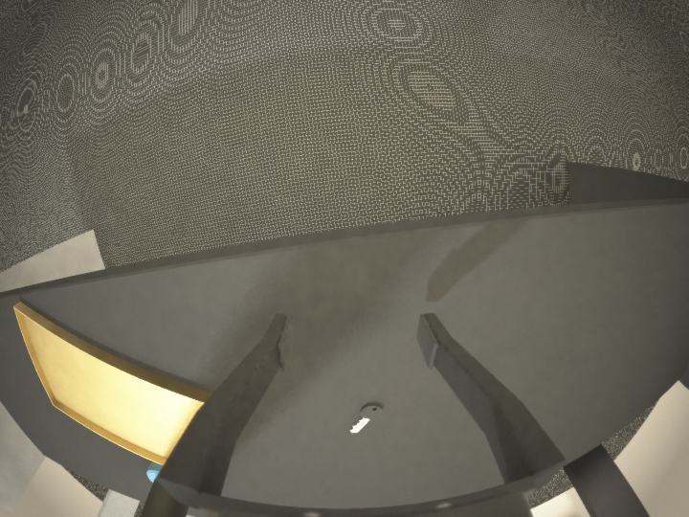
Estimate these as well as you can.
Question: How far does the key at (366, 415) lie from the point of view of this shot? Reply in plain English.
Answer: Its depth is about 22.0 cm.

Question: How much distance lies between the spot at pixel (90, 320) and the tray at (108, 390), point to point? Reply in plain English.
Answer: Looks like 9.5 cm.

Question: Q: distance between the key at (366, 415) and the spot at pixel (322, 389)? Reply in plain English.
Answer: ~4.9 cm

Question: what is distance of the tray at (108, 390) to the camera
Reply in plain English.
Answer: Looks like 21.3 cm.

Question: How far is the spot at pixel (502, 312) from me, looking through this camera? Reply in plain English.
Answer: 19.5 cm, roughly.

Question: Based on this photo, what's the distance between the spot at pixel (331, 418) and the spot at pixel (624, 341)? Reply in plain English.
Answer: I get 37.7 cm.

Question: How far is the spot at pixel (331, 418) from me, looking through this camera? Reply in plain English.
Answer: About 22.6 cm from the camera.

